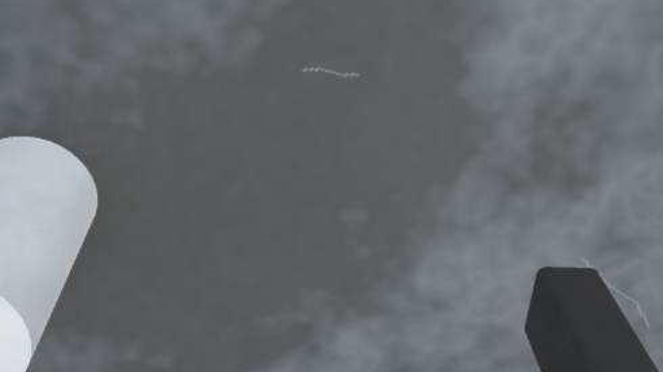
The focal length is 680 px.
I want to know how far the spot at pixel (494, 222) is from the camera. I'd say 207 mm.
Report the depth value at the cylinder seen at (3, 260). Close to 142 mm.
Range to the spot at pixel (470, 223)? Approximately 206 mm.
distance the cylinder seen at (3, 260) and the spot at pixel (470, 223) I'd say 128 mm.
